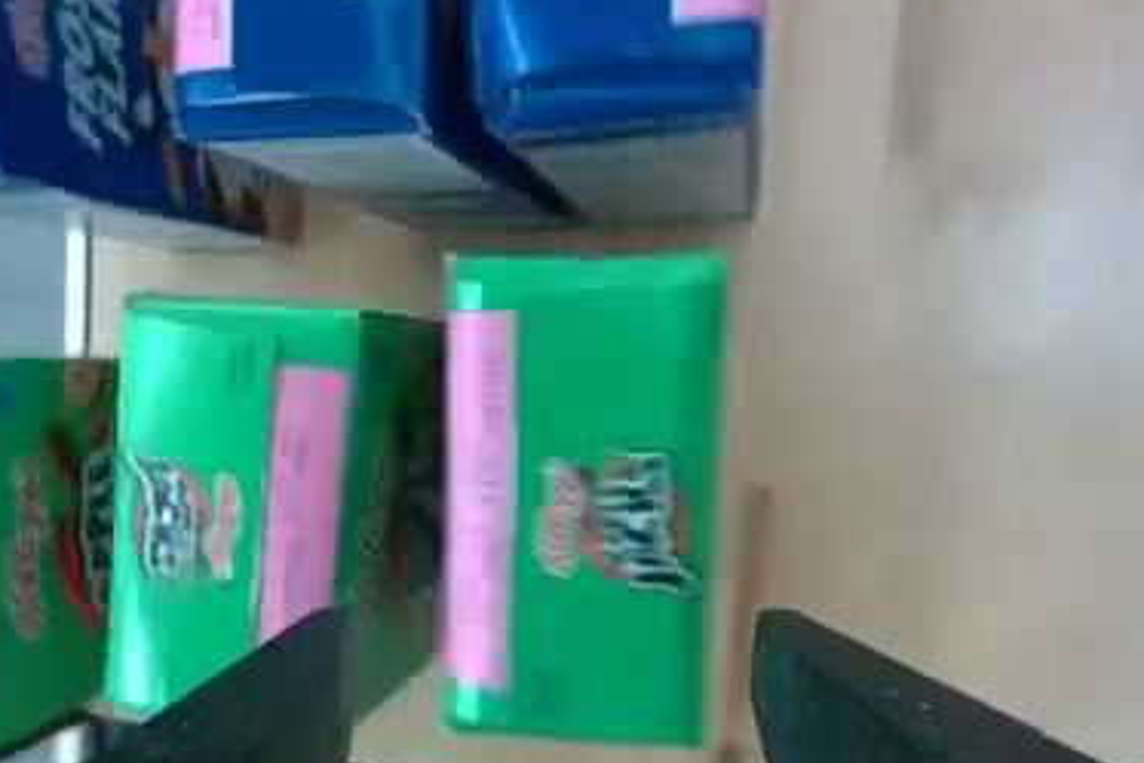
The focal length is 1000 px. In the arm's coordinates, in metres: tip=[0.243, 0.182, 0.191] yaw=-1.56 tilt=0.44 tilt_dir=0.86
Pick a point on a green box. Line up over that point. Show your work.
Green box: pixel (584, 335)
Going straight down, the gripper lands at: (615, 600)
Gap right in the image ≈ -0.005 m
Gap up in the image ≈ 0.036 m
Image right, in the arm's axes = (cos(yaw), sin(yaw)) = (cos(-1.56), sin(-1.56)) = (0.011, -1.000)
Image up, in the arm's axes = (-sin(yaw), cos(yaw)) = (1.000, 0.011)
Move = gap right × image right + gap up × image up = -0.005 × (0.011, -1.000) + 0.036 × (1.000, 0.011) = (0.036, 0.005) m
Goal = tip + move = (0.243, 0.182) + (0.036, 0.005) = (0.279, 0.187) m
Length of the move = √(0.036² + 0.005²) = 0.036 m
Lined up before moving (within 0.02 m)? 0.036 ≥ 0.02, so no
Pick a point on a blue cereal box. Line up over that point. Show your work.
Blue cereal box: pixel (323, 50)
Going straight down, the gripper lands at: (615, 600)
Gap right in the image ≈ -0.042 m
Gap up in the image ≈ 0.078 m
Image right, in the arm's axes = (cos(yaw), sin(yaw)) = (cos(-1.56), sin(-1.56)) = (0.011, -1.000)
Image up, in the arm's axes = (-sin(yaw), cos(yaw)) = (1.000, 0.011)
Move = gap right × image right + gap up × image up = -0.042 × (0.011, -1.000) + 0.078 × (1.000, 0.011) = (0.078, 0.043) m
Goal = tip + move = (0.243, 0.182) + (0.078, 0.043) = (0.321, 0.225) m
Length of the move = √(0.078² + 0.043²) = 0.089 m
Lined up before moving (within 0.02 m)? 0.089 ≥ 0.02, so no
